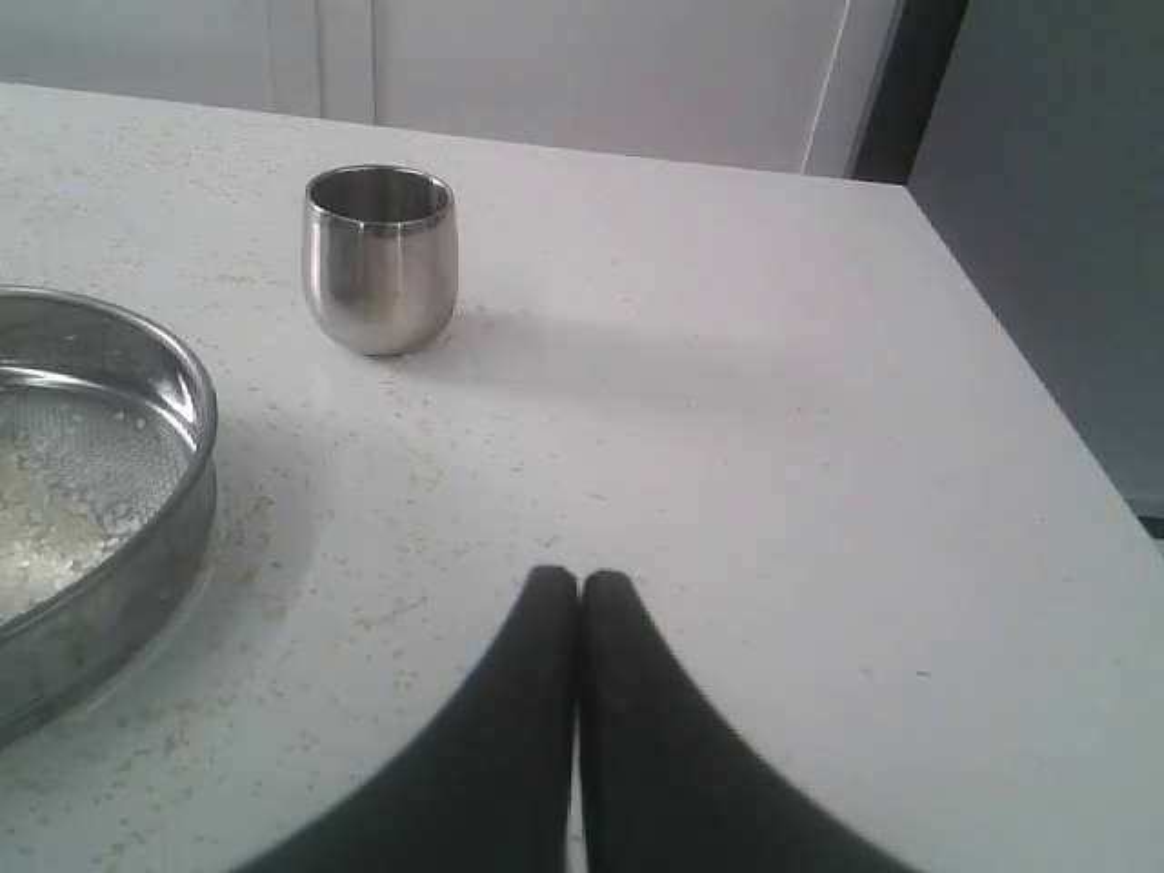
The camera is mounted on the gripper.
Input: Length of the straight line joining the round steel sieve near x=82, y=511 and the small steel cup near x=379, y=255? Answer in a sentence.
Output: The round steel sieve near x=82, y=511 and the small steel cup near x=379, y=255 sit about 16.0 centimetres from each other.
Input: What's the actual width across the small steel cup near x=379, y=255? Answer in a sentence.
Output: The breadth of the small steel cup near x=379, y=255 is about 7.2 centimetres.
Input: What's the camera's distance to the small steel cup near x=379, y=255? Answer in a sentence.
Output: From where the picture was taken, the small steel cup near x=379, y=255 is about 41.0 centimetres away.
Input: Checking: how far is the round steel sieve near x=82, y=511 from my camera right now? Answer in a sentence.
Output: Measured from the camera, the round steel sieve near x=82, y=511 is 34.4 centimetres away.
